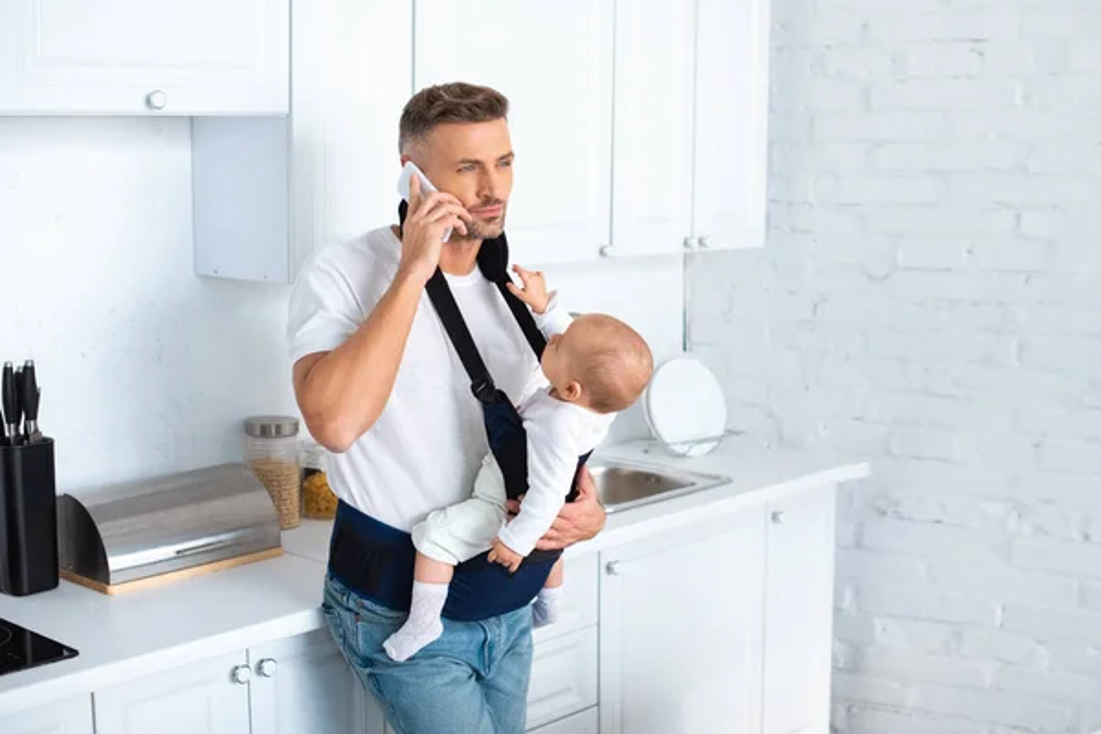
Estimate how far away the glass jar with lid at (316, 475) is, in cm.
297.5
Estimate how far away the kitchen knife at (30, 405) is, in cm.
244.7
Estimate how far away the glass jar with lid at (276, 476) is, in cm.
287.5
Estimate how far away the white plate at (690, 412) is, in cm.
373.2
